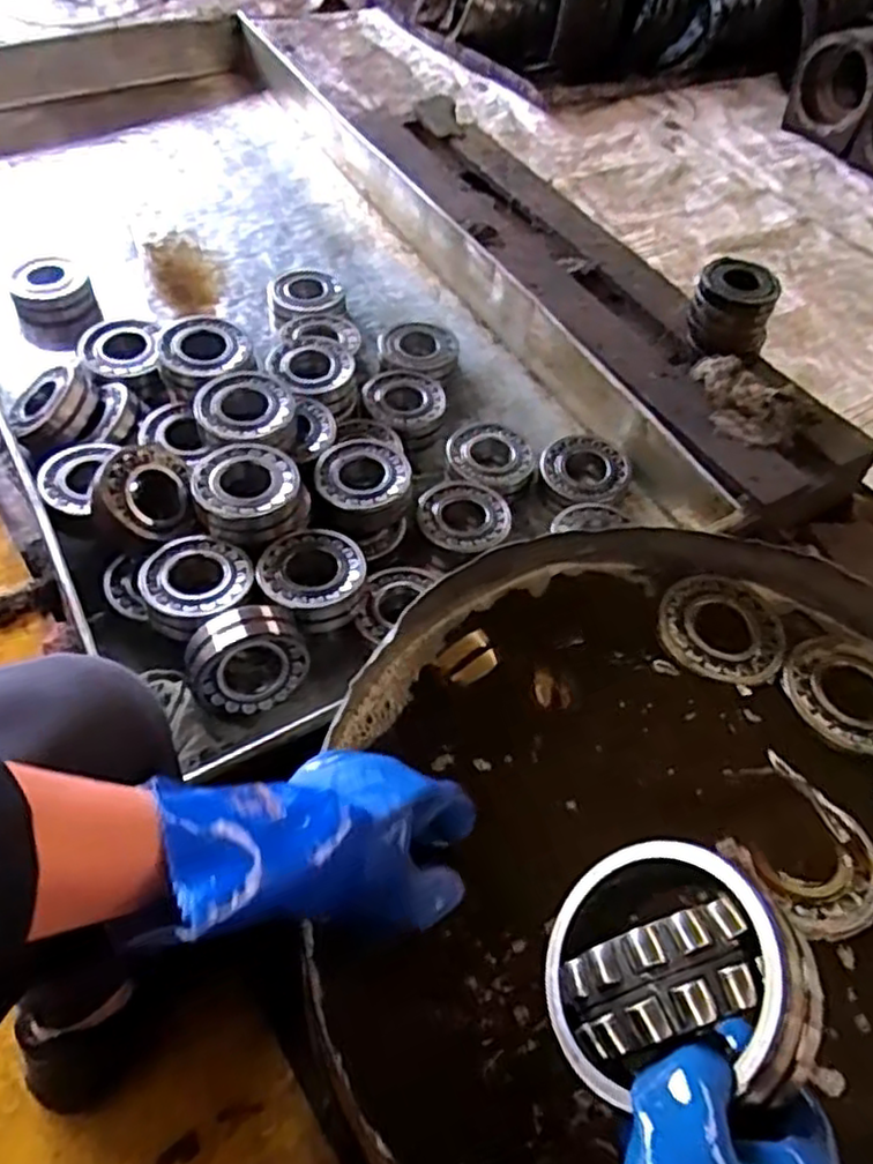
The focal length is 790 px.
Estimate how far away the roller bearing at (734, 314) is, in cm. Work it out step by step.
Endpoints: (744, 260), (712, 356)
True size ≈ 14.4 cm
Size in pixels = √((744 − 712)² + (356 − 260)²) = 101 px
Distance from the camera = focal length × true size / size in pixels = 790 × 14.4 / 101 = 112.6 cm
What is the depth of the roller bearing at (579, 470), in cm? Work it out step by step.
Endpoints: (539, 470), (631, 470)
True size ≈ 11.6 cm
Size in pixels = 631 − 539 = 92 px
Distance from the camera = focal length × true size / size in pixels = 790 × 11.6 / 92 = 99.6 cm
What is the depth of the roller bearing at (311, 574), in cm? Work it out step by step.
Endpoints: (255, 575), (367, 575)
True size ≈ 11.5 cm
Size in pixels = 367 − 255 = 112 px
Distance from the camera = focal length × true size / size in pixels = 790 × 11.5 / 112 = 81.1 cm
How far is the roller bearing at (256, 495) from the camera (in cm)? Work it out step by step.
Endpoints: (191, 495), (309, 495)
True size ≈ 12.4 cm
Size in pixels = 309 − 191 = 118 px
Distance from the camera = focal length × true size / size in pixels = 790 × 12.4 / 118 = 83.0 cm
